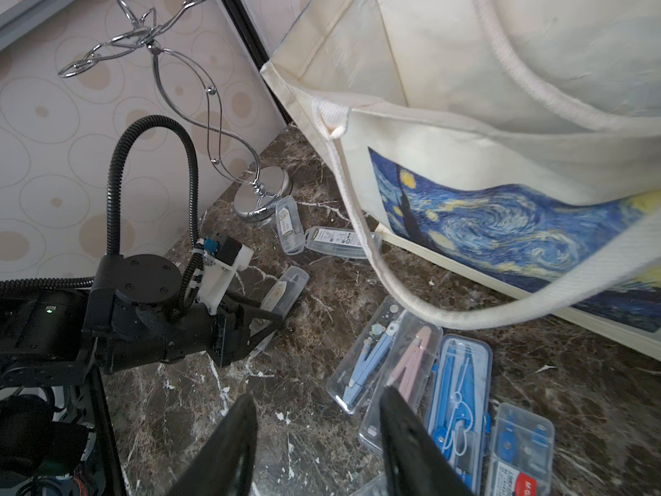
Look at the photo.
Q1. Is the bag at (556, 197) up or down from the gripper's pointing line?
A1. up

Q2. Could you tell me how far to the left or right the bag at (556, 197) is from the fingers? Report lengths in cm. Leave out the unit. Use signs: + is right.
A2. 14.1

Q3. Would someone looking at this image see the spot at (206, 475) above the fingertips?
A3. no

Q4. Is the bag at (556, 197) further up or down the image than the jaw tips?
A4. up

